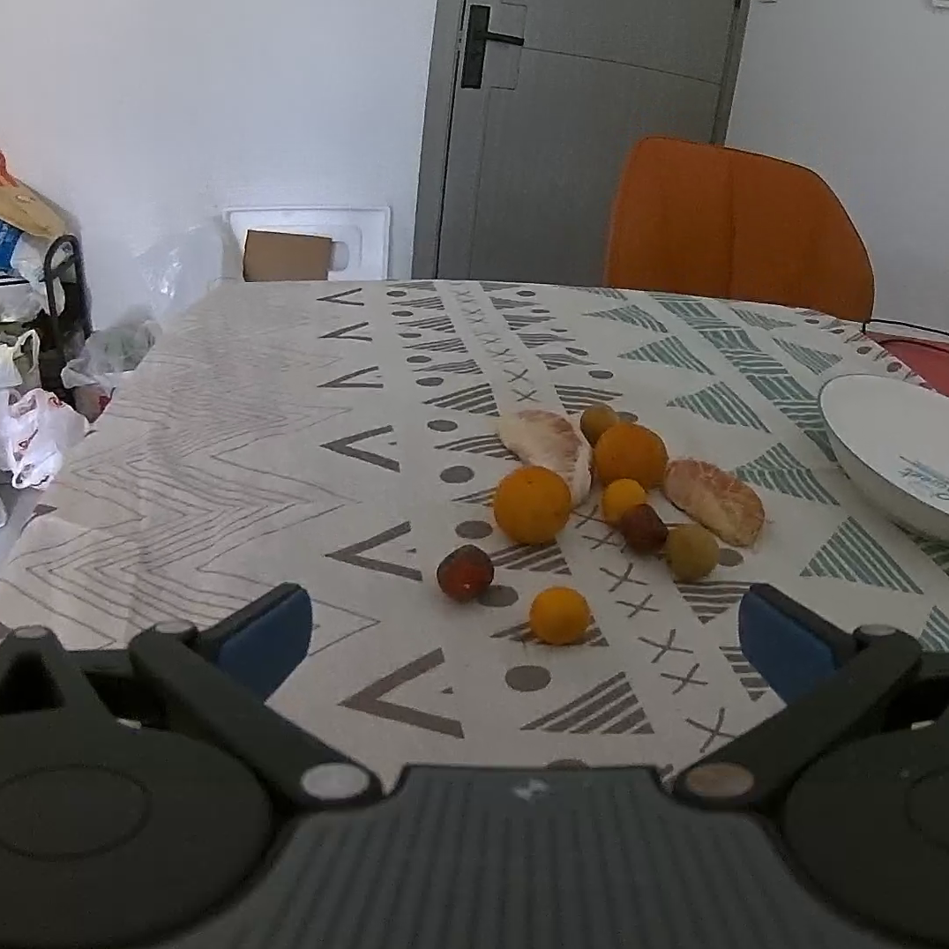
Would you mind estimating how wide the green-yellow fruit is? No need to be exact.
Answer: Approximately 3 cm.
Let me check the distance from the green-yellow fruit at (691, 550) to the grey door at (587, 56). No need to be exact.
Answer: Approximately 171 cm.
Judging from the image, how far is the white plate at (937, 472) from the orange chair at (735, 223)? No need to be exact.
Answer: Approximately 64 cm.
